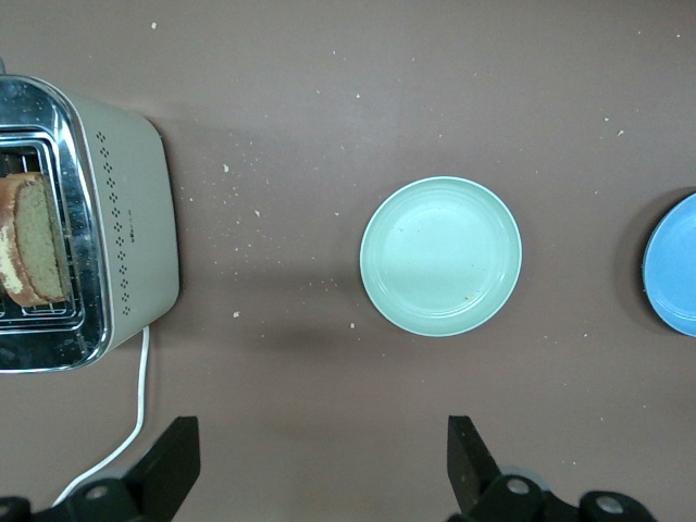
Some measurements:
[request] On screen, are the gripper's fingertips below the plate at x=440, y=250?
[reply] yes
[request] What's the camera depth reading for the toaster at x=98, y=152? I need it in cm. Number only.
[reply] 35.6
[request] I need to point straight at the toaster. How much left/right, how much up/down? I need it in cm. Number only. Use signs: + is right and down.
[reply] -20.6, -14.1
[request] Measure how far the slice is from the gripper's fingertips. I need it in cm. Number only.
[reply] 28.2
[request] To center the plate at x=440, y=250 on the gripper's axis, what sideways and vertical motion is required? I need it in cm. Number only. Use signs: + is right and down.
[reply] 12.2, -4.9
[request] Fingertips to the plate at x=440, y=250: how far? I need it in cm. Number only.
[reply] 39.4
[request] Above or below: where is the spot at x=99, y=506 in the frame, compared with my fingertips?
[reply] below
